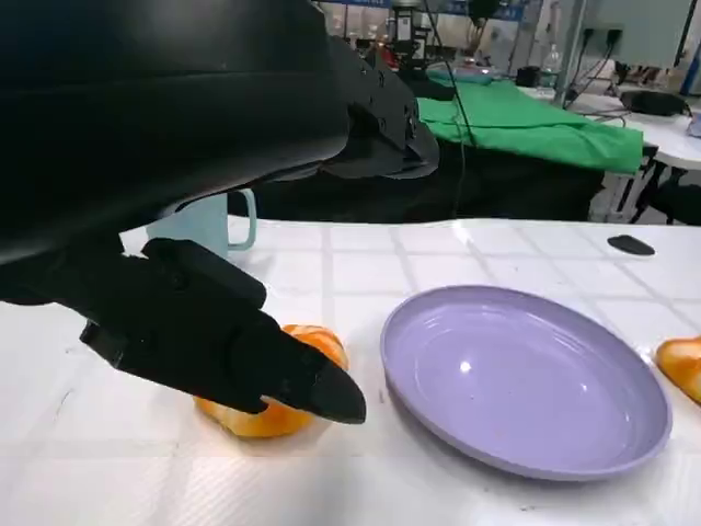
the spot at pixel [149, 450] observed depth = 25.5 centimetres
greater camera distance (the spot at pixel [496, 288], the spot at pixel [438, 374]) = the spot at pixel [496, 288]
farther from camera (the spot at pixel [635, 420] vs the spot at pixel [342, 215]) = the spot at pixel [342, 215]
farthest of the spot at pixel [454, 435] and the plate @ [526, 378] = the plate @ [526, 378]
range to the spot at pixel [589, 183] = 79.9 centimetres
